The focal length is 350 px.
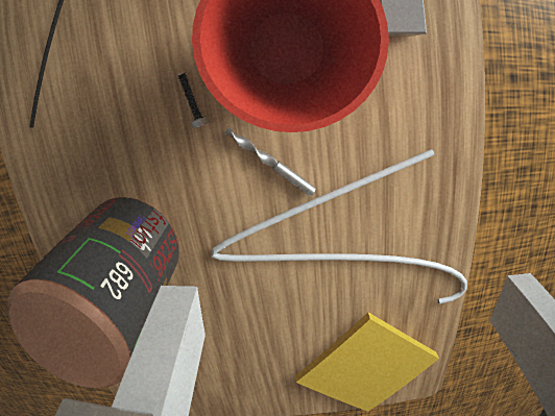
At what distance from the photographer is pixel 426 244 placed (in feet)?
0.795

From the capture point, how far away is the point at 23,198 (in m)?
0.231

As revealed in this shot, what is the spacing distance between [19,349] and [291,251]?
0.339m

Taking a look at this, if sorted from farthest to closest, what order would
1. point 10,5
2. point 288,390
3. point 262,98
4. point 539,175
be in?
point 288,390, point 539,175, point 10,5, point 262,98

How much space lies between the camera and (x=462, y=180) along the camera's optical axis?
0.222 meters

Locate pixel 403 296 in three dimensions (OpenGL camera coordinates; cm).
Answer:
(10.0, -7.0, -26.1)

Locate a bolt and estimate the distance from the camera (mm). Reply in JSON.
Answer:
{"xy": [192, 103], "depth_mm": 198}

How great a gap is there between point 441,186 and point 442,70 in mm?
78

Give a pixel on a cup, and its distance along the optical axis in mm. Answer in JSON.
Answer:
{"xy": [290, 44], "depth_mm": 187}

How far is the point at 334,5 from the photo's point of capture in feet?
0.449

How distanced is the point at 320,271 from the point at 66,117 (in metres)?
0.212

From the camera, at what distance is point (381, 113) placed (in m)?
0.206

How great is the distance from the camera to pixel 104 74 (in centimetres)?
19.6

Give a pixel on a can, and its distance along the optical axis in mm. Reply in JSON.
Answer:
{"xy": [95, 292], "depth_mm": 142}

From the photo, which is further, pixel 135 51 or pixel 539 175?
pixel 539 175

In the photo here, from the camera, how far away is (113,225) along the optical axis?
7.42 inches

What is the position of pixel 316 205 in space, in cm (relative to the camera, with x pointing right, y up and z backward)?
(2.6, 0.1, -23.1)

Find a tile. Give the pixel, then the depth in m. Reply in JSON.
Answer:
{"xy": [367, 364], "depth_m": 0.280}

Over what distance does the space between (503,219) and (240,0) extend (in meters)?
0.237

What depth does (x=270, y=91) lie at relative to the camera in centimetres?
16.9

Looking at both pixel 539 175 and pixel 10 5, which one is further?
pixel 539 175

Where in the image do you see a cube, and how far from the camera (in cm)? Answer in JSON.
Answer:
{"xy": [403, 10], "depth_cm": 15.9}
